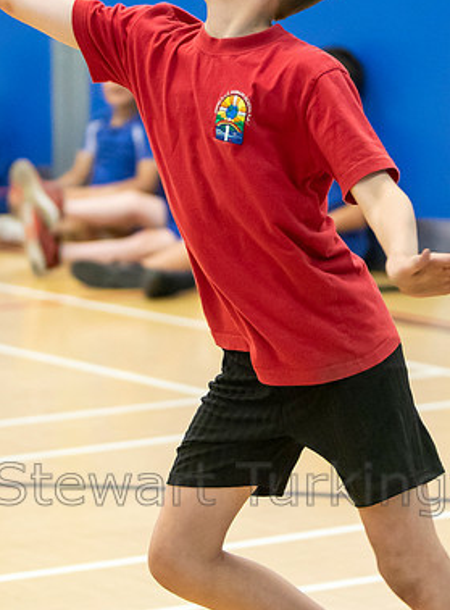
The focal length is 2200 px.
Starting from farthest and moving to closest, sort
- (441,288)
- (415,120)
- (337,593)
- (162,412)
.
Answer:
(415,120) → (162,412) → (337,593) → (441,288)

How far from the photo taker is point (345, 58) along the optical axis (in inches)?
419

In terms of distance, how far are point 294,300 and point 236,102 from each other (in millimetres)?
360

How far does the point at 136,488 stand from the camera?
6.95m

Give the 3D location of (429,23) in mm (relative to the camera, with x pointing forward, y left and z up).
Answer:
(10688, -998, 1371)

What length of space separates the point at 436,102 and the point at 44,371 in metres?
2.89

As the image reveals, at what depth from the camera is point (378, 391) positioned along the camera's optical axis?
3876 mm

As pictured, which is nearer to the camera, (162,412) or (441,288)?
(441,288)

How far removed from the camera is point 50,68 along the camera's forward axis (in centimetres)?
1255

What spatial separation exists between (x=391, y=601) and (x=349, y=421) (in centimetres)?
196

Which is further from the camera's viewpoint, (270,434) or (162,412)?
(162,412)

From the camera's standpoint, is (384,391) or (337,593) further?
(337,593)

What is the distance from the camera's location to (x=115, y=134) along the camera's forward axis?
11417 mm

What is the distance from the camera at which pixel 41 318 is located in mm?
9853

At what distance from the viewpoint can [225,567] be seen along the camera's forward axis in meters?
4.02

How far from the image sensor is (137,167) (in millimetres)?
11375

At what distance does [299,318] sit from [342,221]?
642 cm

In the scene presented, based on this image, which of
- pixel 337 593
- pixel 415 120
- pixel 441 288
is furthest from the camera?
pixel 415 120

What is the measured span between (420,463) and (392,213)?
1.68ft

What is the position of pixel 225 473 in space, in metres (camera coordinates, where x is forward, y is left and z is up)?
(3.99, 0.00, -0.31)

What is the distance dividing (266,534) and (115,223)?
4991mm

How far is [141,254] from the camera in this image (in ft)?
35.8

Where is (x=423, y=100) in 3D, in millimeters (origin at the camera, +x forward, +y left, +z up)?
(10725, -970, 998)
